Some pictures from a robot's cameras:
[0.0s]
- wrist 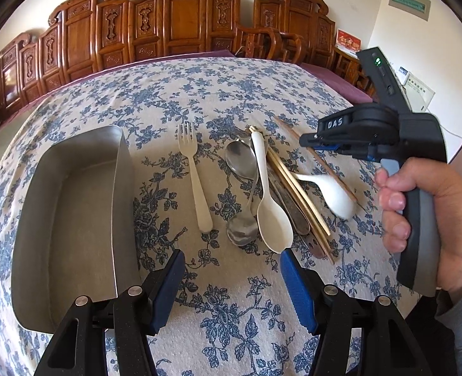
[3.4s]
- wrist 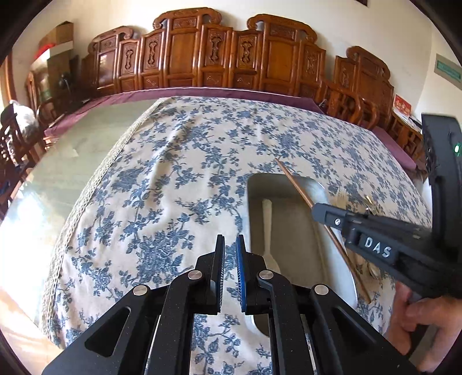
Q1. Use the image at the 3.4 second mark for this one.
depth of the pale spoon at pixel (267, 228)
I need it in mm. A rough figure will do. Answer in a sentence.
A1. The pale spoon at pixel (267, 228) sits about 247 millimetres away.

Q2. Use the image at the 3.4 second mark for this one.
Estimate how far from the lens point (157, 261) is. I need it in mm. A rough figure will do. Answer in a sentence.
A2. Its depth is about 206 millimetres.

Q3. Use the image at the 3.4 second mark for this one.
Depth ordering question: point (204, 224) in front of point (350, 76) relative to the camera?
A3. Yep

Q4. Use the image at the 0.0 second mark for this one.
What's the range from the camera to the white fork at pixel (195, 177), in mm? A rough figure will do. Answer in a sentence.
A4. That's 208 millimetres.

